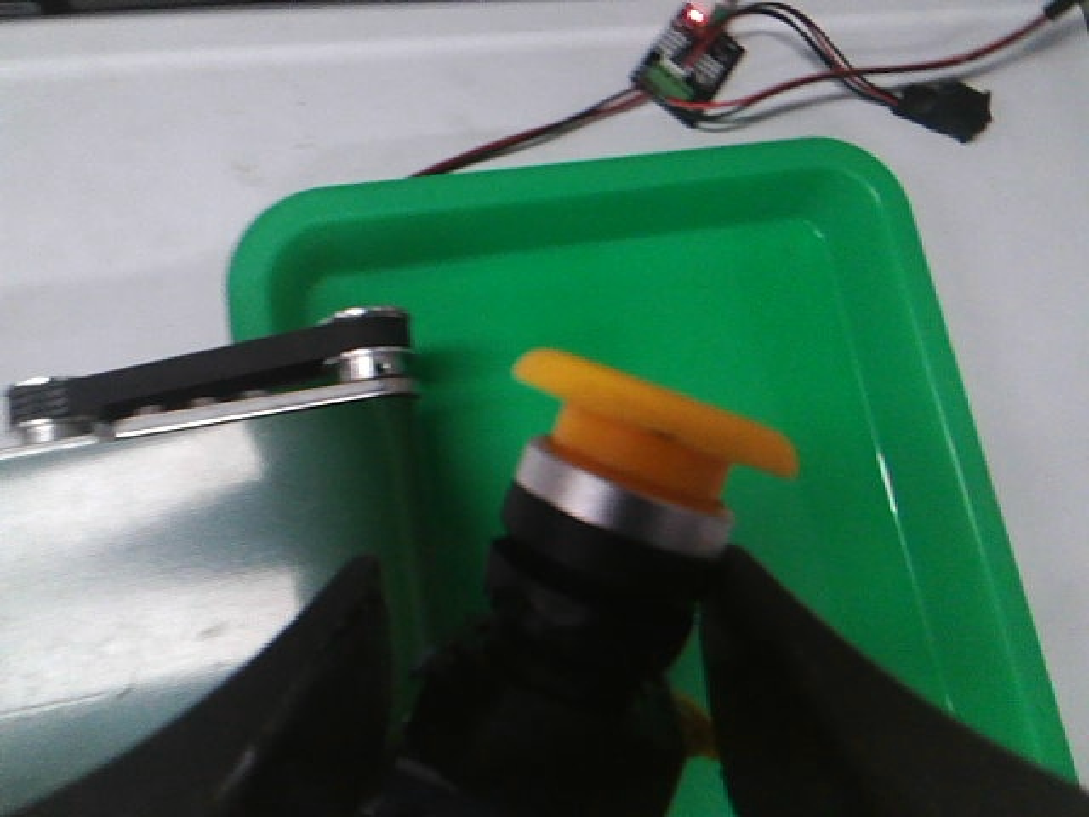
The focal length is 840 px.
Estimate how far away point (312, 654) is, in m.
0.086
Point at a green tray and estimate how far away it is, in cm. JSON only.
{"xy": [754, 279], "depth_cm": 34.2}
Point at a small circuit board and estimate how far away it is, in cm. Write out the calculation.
Location: (689, 60)
Edges: (662, 34), (724, 79)
Size in the image = √((724 - 662)² + (79 - 34)²) = 77 px
Real size ≈ 3.3 cm
Depth = focal length · real size / size in the image = 840 · 3.3 / 77 = 36.0 cm
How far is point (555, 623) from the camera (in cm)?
9.8
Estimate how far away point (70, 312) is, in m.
0.292
